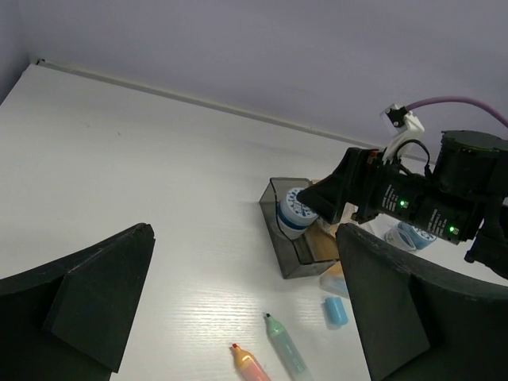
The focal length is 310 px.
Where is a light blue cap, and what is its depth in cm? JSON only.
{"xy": [336, 311], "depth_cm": 46.5}
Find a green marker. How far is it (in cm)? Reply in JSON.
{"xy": [284, 347], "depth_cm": 41.2}
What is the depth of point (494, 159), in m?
0.275
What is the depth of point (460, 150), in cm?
28.6
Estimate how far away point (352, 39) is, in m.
0.626
